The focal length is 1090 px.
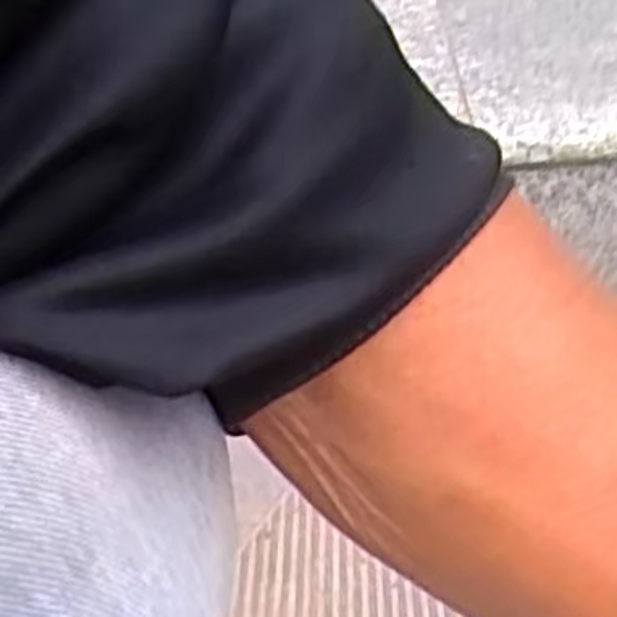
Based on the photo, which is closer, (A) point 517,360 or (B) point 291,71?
(B) point 291,71

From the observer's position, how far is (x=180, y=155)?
172 mm

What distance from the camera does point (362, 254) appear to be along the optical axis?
0.183 meters

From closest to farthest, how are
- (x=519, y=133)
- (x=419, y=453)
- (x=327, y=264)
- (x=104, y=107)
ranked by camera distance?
(x=104, y=107), (x=327, y=264), (x=419, y=453), (x=519, y=133)

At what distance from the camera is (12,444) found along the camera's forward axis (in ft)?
0.537

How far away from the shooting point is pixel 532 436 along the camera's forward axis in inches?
7.69

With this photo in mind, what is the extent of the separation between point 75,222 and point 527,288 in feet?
0.267

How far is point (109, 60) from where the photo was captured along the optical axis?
15.8cm

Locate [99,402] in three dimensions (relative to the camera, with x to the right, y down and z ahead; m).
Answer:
(-0.034, 0.015, 0.181)

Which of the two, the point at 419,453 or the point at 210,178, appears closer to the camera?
the point at 210,178

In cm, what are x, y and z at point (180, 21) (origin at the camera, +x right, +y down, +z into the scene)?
(-2.0, -4.4, 16.6)

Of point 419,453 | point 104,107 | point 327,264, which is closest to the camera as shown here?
point 104,107

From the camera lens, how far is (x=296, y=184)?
0.577 feet

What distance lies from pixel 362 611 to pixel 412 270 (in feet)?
1.464

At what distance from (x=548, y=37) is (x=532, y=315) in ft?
2.375

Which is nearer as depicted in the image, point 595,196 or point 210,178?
point 210,178

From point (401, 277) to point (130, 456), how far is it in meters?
0.055

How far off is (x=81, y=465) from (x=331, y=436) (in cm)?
5.6

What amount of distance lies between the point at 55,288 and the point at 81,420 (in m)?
0.023

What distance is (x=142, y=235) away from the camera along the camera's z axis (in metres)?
0.172

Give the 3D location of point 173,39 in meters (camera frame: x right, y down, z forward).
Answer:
(-0.021, -0.041, 0.166)

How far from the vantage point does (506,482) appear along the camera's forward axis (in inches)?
7.78

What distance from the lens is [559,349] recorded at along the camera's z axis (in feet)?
0.640
